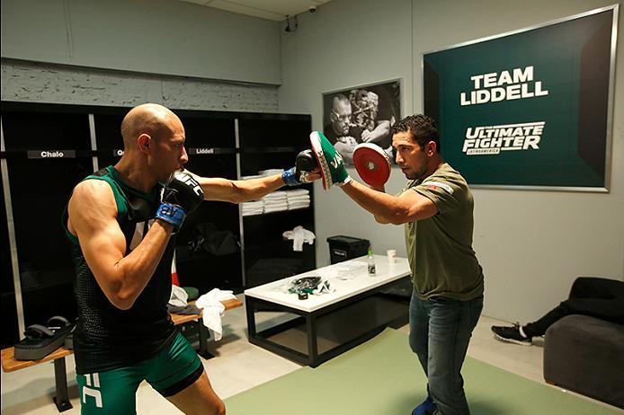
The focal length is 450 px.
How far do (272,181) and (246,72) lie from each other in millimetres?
3505

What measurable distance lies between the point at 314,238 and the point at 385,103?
176 centimetres

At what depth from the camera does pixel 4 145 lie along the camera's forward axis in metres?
3.25

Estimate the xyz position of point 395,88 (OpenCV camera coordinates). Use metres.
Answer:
(0.81, -1.16, 4.35)

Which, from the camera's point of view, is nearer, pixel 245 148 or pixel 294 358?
pixel 294 358

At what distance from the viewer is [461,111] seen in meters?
3.81

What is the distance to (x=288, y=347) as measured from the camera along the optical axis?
3.32 m

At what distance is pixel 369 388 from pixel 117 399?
166 centimetres

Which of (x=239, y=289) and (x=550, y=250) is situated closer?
(x=550, y=250)

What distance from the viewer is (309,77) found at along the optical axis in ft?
17.3

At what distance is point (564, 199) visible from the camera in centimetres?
332

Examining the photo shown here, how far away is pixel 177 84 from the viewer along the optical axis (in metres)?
4.87

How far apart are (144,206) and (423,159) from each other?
4.06ft

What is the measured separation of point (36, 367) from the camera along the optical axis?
334 centimetres

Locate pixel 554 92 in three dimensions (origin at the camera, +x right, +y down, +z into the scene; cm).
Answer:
(178, -84, 328)

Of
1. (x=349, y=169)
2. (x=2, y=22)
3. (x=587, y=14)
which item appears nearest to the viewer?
(x=587, y=14)

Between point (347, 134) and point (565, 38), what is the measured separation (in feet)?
7.32

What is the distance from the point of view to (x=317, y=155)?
1.83m

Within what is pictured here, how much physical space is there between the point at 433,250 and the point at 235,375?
175cm

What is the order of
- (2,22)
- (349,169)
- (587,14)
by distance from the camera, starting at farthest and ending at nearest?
(349,169) → (2,22) → (587,14)

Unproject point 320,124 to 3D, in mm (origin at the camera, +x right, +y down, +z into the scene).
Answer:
(99, -969, 5188)

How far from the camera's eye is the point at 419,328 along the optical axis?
2.18 metres
